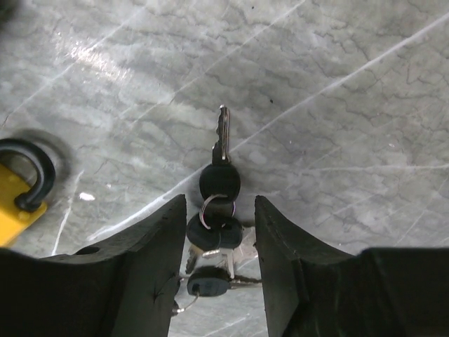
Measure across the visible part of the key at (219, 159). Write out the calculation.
Real span ≈ 5.0 cm
Endpoints: (219, 114), (219, 203)
Apparent span = 203 − 114 = 89 px
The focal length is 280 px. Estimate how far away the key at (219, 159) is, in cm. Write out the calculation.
Distance from the camera = focal length × real span ÷ apparent span = 280 × 5.0 ÷ 89 = 15.7 cm
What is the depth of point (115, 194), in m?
0.155
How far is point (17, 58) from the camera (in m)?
0.119
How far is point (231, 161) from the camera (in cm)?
15.0
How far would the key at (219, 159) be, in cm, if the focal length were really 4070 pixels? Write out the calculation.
Distance from the camera = focal length × real span ÷ apparent span = 4070 × 5.0 ÷ 89 = 228.7 cm
